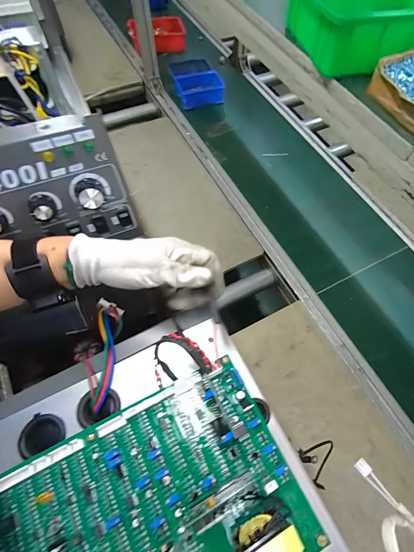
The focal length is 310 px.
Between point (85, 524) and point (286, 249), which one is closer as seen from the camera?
point (85, 524)

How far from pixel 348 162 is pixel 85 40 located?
3.859ft

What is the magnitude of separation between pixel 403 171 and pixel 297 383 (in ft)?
1.385

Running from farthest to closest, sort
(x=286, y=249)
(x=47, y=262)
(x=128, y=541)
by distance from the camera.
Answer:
(x=286, y=249)
(x=47, y=262)
(x=128, y=541)

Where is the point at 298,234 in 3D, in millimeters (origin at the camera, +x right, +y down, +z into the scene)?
(237, -104, 767)

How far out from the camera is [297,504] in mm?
248

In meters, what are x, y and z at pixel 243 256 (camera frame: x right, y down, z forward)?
(0.095, -0.047, 0.761)

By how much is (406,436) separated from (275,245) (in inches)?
19.41

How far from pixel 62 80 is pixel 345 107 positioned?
1.951ft

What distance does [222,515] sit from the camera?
0.248 metres

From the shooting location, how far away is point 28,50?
0.462 meters

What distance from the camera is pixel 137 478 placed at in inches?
10.47

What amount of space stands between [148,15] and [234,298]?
972 mm

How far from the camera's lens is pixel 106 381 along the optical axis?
32.7cm

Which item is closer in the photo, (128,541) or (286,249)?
(128,541)

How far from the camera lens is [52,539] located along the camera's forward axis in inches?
9.79

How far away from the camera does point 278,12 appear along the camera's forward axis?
0.639 m

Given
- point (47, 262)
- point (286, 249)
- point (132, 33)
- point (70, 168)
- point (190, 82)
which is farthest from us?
point (132, 33)

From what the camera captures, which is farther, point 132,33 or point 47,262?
point 132,33

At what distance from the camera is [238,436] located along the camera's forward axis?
0.277 m

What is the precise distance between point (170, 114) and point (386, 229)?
2.598 ft

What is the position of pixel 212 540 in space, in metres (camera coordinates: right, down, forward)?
(0.006, 0.214, 0.242)

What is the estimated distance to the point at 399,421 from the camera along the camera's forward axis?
0.553 m
